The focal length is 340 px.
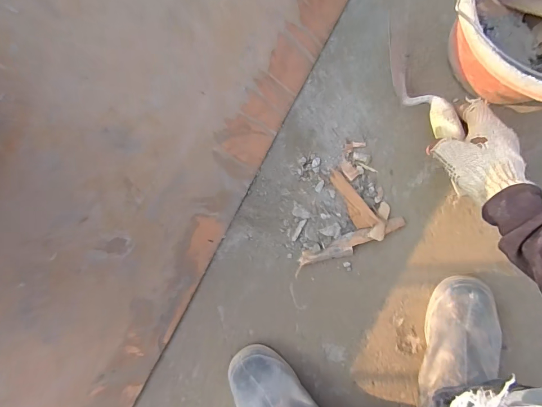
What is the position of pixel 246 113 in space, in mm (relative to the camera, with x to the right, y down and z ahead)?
(-33, -121, 466)

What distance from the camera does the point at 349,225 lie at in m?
0.512

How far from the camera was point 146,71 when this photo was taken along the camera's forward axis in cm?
36.2

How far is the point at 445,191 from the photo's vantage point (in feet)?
1.677

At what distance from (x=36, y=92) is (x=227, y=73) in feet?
0.669

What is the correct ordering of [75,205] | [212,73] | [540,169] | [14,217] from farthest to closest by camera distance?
[540,169], [212,73], [75,205], [14,217]

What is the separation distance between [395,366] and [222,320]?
0.277m

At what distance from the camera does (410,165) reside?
20.28 inches

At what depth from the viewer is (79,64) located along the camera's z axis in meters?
0.318

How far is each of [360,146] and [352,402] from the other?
40.0 centimetres

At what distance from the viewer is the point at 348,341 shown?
52.8cm

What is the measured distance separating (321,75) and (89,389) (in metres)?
0.553

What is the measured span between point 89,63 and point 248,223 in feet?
0.956

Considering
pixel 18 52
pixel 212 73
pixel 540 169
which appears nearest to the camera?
pixel 18 52

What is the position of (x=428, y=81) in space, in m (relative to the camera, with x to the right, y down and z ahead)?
(0.234, -0.181, 0.508)

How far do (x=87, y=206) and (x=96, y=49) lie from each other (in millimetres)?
158

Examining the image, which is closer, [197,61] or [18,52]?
[18,52]

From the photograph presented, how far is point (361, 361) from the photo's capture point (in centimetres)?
52.7

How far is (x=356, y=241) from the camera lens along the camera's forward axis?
0.503 m

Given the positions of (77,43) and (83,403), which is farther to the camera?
(83,403)

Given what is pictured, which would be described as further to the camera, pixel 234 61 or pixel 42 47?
pixel 234 61

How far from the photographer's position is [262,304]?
0.530 meters

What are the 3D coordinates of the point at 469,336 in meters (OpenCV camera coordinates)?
(0.273, 0.182, 0.469)
